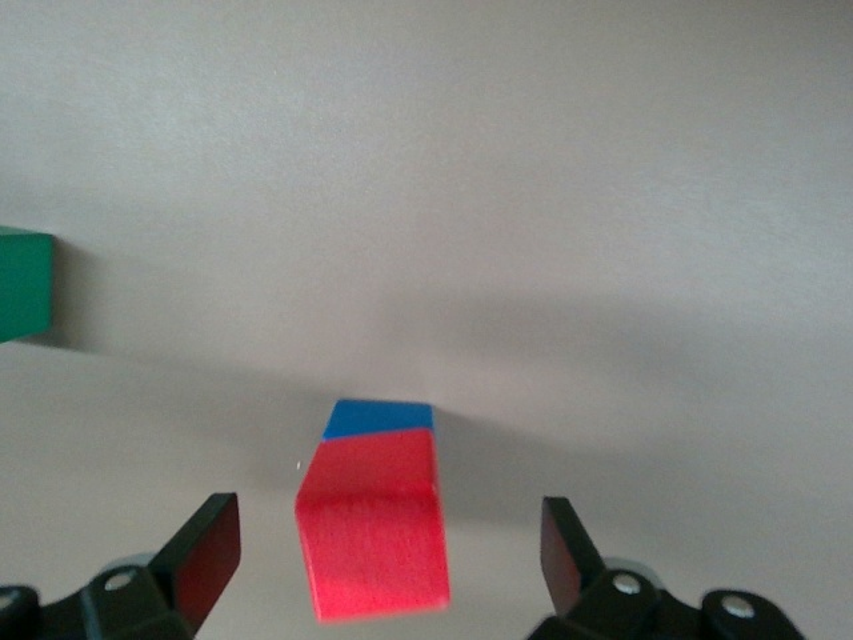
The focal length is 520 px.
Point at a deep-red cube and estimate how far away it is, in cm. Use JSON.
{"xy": [375, 535], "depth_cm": 17.9}
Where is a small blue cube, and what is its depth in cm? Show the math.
Location: (383, 418)
Endpoints: (327, 420), (432, 410)
Apparent size = sqrt((432 - 327)^2 + (420 - 410)^2) = 105 px
Real size: about 5.1 cm
Depth = focal length * real size / apparent size = 520 * 5.1 / 105 = 25.3 cm
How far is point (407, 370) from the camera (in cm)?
26.0
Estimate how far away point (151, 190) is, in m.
0.24
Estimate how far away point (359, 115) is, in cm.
23.6
